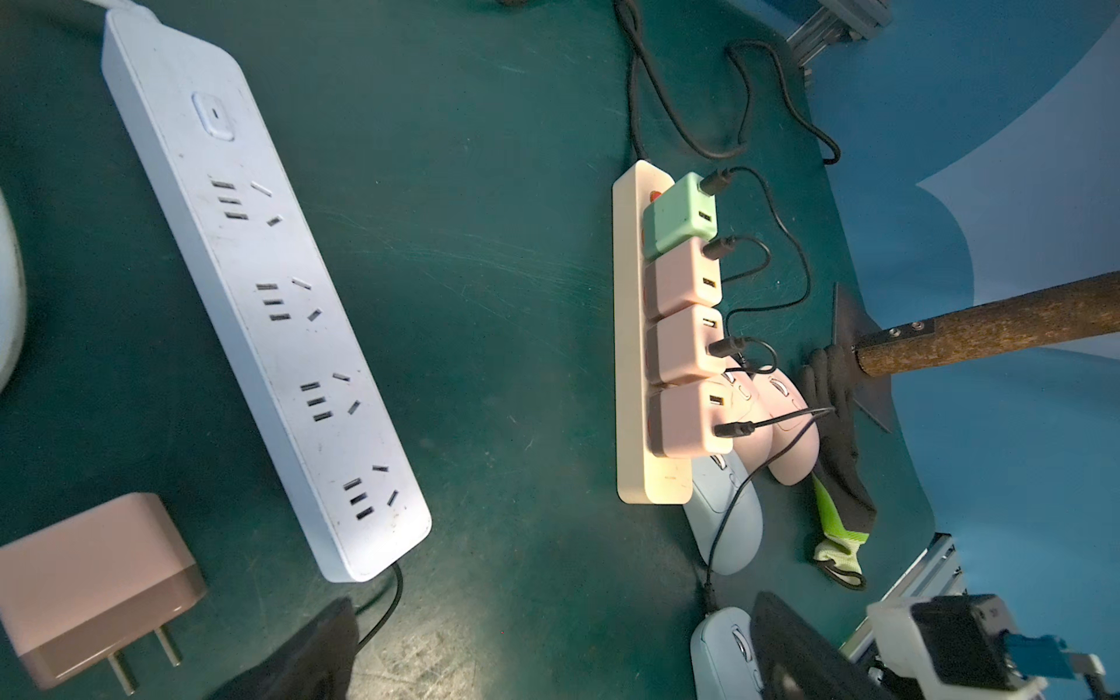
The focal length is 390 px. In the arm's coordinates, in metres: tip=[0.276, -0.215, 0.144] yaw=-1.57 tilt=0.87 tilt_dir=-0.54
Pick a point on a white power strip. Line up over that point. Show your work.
White power strip: pixel (177, 81)
Where the gripper would land: (423, 541)
Offset right in the image ≈ -0.118 m
Offset up in the image ≈ 0.176 m
Image right, in the arm's axes = (cos(yaw), sin(yaw)) = (cos(-1.57), sin(-1.57)) = (0.001, -1.000)
Image up, in the arm's axes = (-sin(yaw), cos(yaw)) = (1.000, 0.001)
Move = offset right × image right + offset up × image up = -0.118 × (0.001, -1.000) + 0.176 × (1.000, 0.001) = (0.176, 0.118) m
Goal = tip + move = (0.276, -0.215) + (0.176, 0.118) = (0.452, -0.097) m
Length of the move = √(0.176² + 0.118²) = 0.212 m
Lined up already (within 0.02 m)? 0.212 ≥ 0.02, so no
